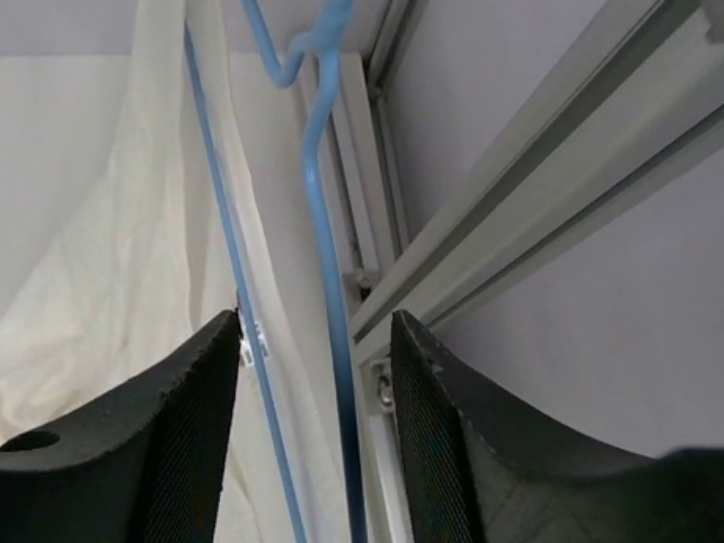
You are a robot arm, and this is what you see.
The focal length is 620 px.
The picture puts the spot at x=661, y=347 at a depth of 287mm.
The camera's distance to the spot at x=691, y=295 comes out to 266mm.
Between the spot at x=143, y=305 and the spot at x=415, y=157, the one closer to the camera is the spot at x=143, y=305.
